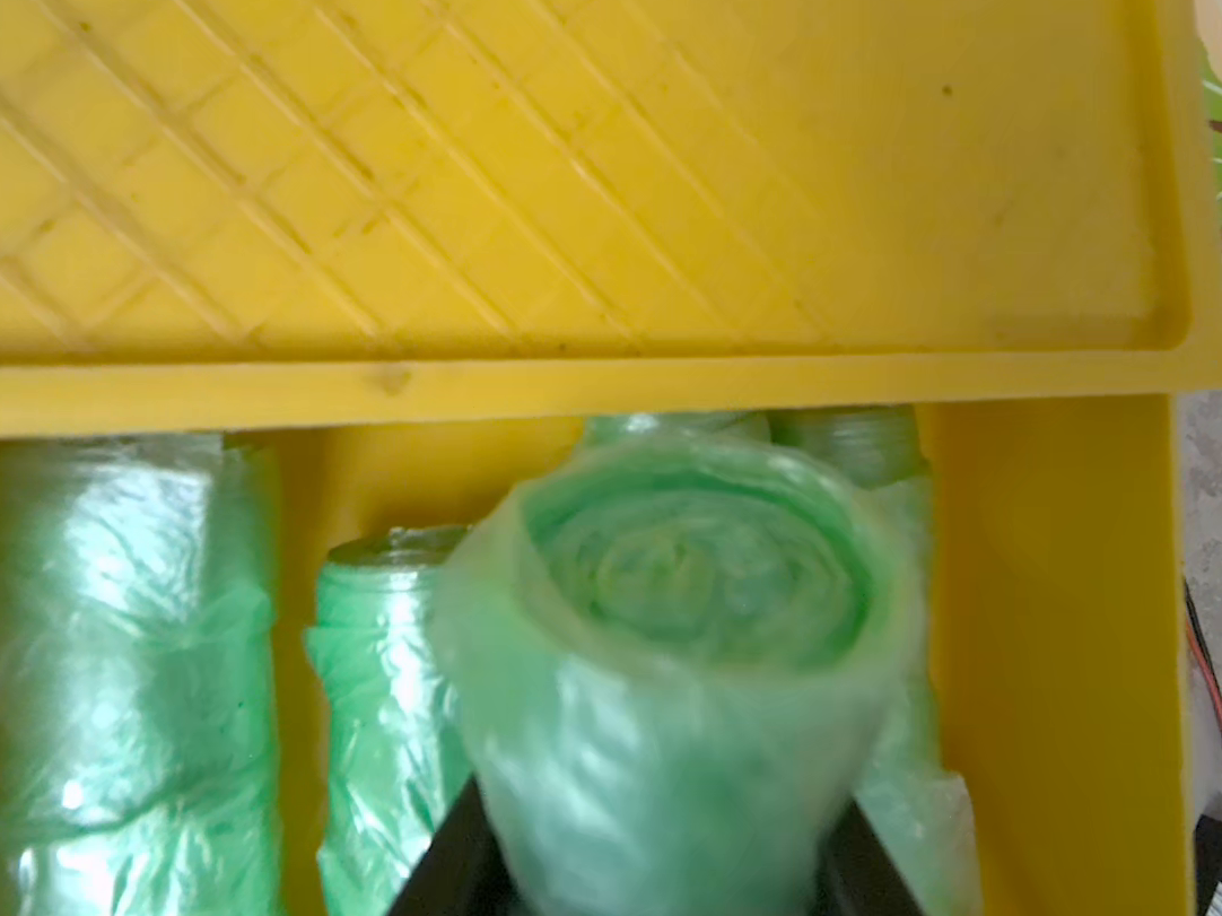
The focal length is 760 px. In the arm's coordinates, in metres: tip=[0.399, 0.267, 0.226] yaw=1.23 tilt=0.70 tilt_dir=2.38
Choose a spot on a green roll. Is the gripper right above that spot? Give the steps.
Green roll: at (121, 610)
Spot straight below the gripper: (653, 785)
Error right in the image ≈ -0.066 m
Error up in the image ≈ 0.019 m
Image right, in the arm's axes = (cos(yaw), sin(yaw)) = (cos(1.23), sin(1.23)) = (0.334, 0.942)
Image up, in the arm's axes = (-sin(yaw), cos(yaw)) = (-0.942, 0.334)
Move = error right · image right + error up · image up = -0.066 · (0.334, 0.942) + 0.019 · (-0.942, 0.334) = (-0.040, -0.056) m
Goal = tip + move = (0.399, 0.267) + (-0.040, -0.056) = (0.359, 0.211) m
Distance to move = √((-0.040)² + (-0.056)²) = 0.069 m
Lined up (within 0.02 m)? 0.069 ≥ 0.02, so no
